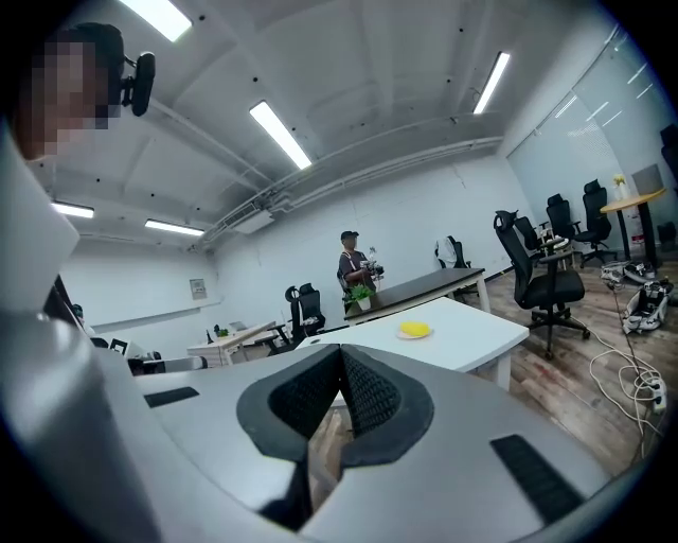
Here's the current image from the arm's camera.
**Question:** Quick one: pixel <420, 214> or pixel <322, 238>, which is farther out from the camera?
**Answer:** pixel <322, 238>

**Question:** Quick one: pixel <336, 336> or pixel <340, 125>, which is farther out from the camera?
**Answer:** pixel <340, 125>

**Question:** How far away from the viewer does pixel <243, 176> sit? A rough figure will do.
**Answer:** 2.7m

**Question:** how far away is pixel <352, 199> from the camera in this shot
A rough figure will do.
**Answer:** 3.4m

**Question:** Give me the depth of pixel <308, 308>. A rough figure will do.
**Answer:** 3.1m

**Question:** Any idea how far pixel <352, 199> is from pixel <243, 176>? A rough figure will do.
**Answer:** 2.4m

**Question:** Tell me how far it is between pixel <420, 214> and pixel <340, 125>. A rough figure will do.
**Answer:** 2.4m

